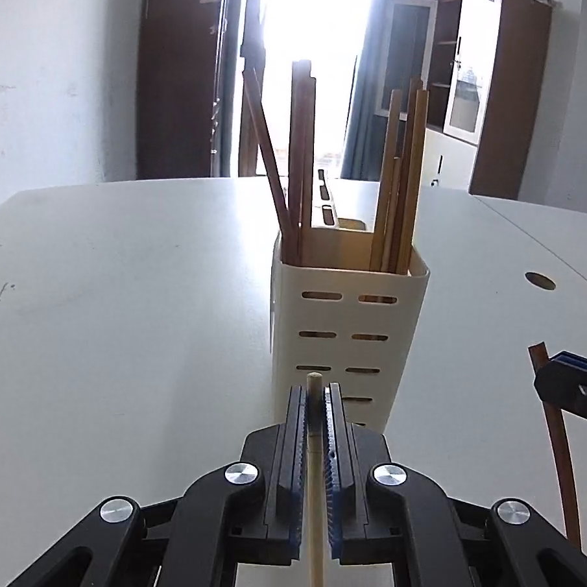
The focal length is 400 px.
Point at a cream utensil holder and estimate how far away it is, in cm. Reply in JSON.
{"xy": [344, 322], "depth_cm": 20.1}
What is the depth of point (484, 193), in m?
2.243
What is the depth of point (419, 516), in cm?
6.5
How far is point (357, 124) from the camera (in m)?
2.906
